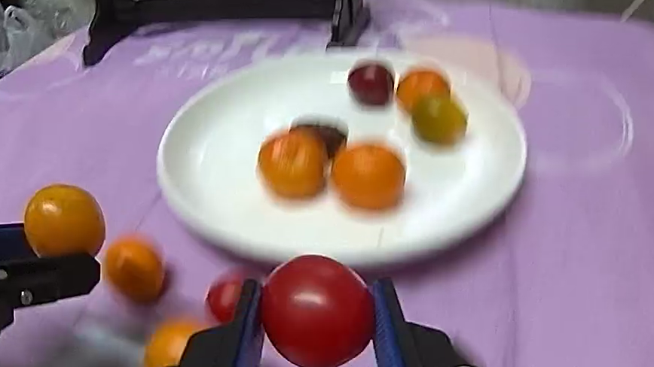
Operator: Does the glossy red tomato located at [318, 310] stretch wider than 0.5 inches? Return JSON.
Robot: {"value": true}
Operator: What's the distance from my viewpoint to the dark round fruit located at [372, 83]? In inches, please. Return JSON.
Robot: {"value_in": 14.7}
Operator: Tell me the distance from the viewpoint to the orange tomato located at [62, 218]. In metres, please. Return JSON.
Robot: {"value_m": 0.166}
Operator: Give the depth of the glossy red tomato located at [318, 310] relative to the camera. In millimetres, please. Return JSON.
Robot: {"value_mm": 105}
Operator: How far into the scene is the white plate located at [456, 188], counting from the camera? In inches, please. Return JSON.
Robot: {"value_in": 11.8}
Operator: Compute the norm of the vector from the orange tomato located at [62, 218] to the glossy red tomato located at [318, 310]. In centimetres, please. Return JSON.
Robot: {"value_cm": 12.0}
